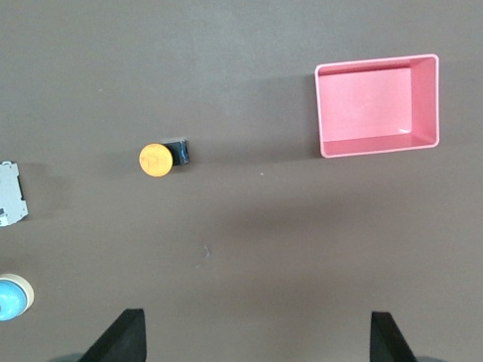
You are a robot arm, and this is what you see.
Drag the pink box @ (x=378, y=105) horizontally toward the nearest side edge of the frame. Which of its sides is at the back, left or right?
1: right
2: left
2
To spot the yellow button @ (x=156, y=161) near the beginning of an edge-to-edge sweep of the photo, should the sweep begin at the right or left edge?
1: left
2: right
1
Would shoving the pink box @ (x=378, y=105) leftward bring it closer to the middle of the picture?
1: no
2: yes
2
